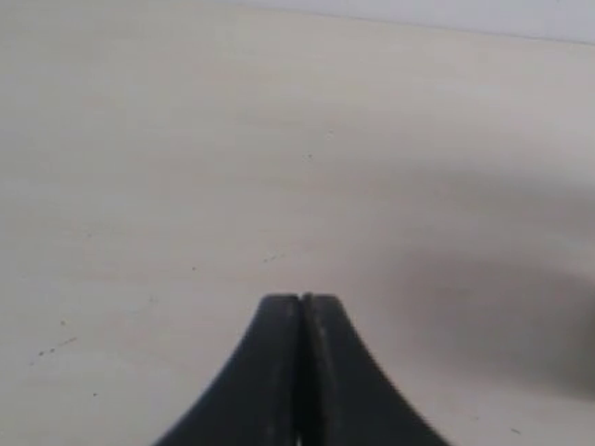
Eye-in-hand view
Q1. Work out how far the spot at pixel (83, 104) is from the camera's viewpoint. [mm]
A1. 484 mm

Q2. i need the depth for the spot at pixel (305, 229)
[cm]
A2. 39.7 cm

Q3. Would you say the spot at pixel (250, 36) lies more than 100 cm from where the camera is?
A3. no

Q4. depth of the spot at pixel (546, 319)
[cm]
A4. 35.7 cm

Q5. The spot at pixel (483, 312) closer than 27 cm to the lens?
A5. no

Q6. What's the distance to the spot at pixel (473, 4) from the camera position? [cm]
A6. 62.3 cm

